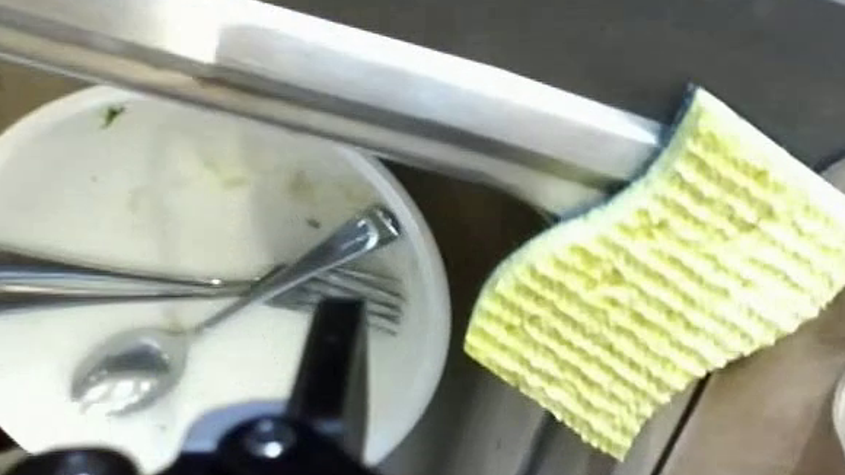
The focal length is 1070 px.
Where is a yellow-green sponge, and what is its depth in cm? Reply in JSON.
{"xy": [679, 273], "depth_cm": 31.3}
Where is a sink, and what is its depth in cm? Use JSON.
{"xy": [169, 5], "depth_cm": 28.9}
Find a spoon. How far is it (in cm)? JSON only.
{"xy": [128, 370], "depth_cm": 47.0}
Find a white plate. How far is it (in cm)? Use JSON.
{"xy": [155, 156], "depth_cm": 43.9}
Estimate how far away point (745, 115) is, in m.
0.32
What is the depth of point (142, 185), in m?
0.45
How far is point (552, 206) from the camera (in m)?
0.33
